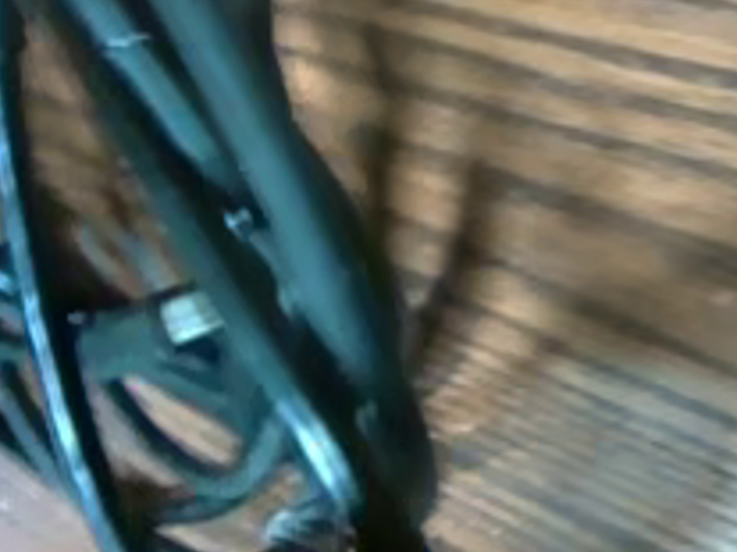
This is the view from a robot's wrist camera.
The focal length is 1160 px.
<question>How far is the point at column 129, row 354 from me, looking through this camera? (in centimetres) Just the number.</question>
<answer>14.7</answer>
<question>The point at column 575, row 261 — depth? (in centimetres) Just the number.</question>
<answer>10.3</answer>
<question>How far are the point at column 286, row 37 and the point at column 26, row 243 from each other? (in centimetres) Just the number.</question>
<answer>4.4</answer>
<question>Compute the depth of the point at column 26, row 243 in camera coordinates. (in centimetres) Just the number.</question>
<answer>14.5</answer>
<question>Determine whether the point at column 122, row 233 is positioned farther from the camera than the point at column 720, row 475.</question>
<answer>yes</answer>
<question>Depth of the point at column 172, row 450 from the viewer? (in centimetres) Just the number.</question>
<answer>15.9</answer>
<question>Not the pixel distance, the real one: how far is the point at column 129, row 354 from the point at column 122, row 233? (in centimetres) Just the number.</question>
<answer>1.7</answer>
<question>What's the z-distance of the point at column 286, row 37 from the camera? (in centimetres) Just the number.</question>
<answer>11.9</answer>
